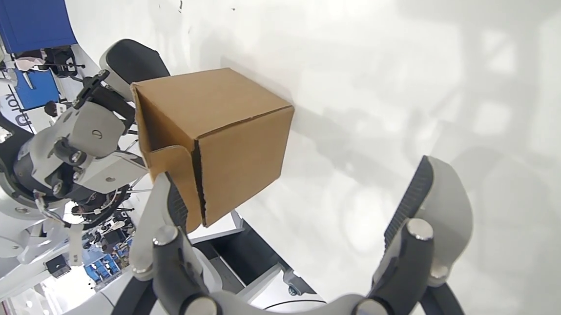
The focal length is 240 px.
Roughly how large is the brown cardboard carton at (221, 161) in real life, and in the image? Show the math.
True span ≈ 11.0 cm
Edge pixels: (208, 71), (229, 212)
Span in the image = sqrt((229 - 208)^2 + (212 - 71)^2) = 143 px
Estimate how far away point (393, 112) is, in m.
0.14
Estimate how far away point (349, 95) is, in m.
0.15
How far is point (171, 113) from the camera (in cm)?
12.8
